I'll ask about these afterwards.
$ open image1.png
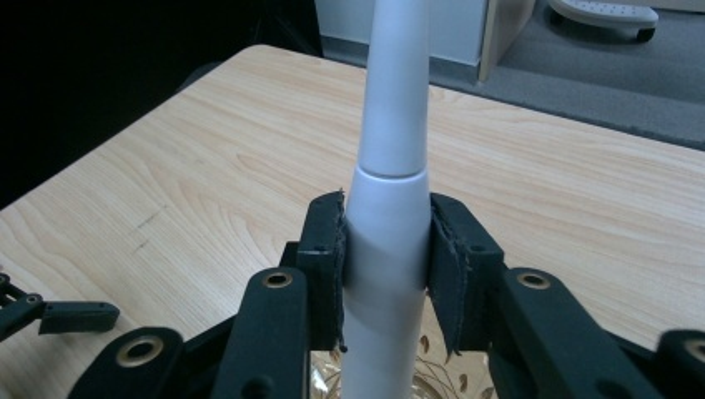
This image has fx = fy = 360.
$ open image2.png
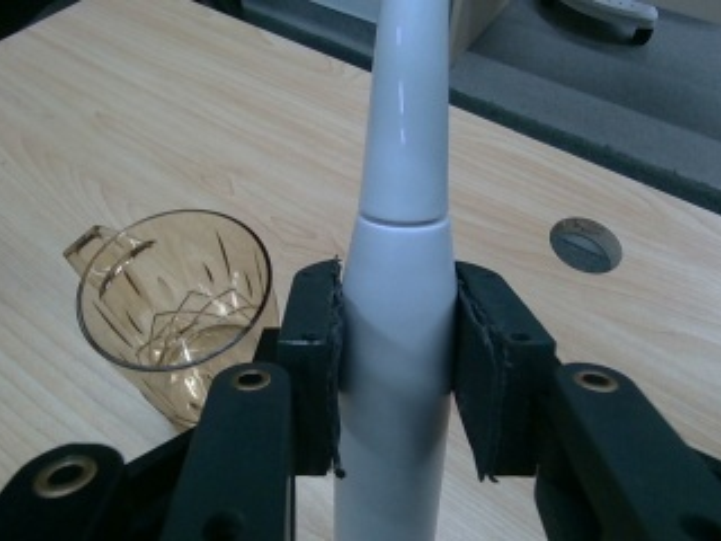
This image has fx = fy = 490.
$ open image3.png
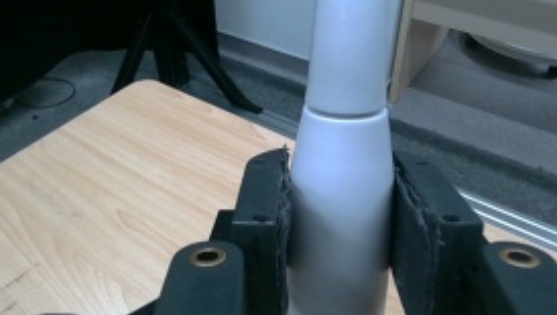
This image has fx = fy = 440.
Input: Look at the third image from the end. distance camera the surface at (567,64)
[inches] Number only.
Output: 53.5
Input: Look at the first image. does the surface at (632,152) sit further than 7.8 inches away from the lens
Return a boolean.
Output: true
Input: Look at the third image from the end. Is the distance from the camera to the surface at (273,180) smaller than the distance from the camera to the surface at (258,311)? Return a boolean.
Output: false
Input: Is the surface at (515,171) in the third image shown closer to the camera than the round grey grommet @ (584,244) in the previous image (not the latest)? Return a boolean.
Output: false
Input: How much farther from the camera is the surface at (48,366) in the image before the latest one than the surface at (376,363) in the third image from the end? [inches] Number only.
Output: 6.6
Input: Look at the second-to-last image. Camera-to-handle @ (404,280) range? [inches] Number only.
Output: 3.4
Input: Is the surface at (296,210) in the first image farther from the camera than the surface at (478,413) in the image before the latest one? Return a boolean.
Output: true
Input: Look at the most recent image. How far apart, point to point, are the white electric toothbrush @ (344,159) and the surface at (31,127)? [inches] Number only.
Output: 65.4
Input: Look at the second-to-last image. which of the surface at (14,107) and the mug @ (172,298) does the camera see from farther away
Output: surface at (14,107)
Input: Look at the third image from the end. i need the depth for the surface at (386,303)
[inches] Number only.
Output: 3.7
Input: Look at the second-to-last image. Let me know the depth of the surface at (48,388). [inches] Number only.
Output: 10.5
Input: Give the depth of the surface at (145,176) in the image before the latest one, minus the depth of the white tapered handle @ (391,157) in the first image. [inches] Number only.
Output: 10.9
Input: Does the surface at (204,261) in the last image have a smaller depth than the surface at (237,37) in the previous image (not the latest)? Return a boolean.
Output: true
